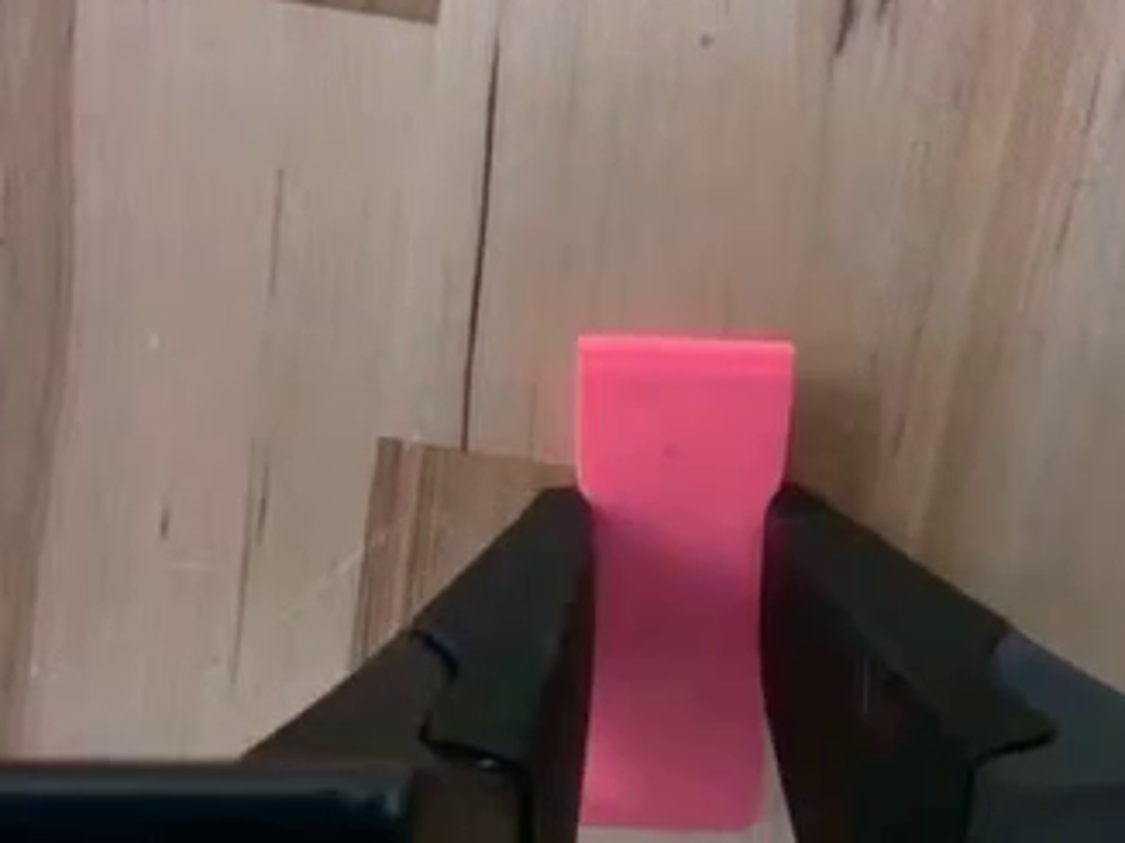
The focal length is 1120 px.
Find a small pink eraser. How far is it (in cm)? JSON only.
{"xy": [682, 497], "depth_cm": 9.8}
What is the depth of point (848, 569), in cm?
8.6
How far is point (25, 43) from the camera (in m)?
0.11
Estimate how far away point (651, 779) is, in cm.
10.2
